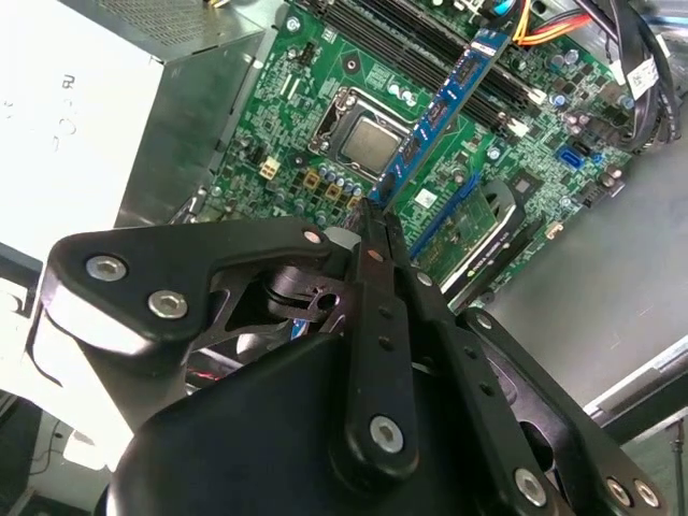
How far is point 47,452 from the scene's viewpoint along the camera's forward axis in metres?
1.861

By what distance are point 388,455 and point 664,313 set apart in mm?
215

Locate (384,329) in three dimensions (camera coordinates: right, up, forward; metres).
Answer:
(0.009, -0.016, 0.090)

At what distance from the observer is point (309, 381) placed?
0.077 m

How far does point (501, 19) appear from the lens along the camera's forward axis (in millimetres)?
226

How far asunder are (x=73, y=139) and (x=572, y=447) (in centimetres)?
19.2

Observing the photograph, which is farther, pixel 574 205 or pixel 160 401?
pixel 574 205

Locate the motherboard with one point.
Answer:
(428,170)

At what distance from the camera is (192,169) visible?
28.2cm

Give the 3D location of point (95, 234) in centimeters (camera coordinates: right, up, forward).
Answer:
(-4.6, 0.4, 7.9)

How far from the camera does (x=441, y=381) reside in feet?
0.305

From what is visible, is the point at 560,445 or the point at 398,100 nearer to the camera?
the point at 560,445

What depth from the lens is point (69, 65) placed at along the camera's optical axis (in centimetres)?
15.0

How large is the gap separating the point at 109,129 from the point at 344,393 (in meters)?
0.145

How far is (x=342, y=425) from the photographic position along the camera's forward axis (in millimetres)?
66

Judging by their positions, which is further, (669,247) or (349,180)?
(349,180)

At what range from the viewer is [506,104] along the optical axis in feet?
0.896

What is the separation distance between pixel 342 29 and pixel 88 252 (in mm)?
236
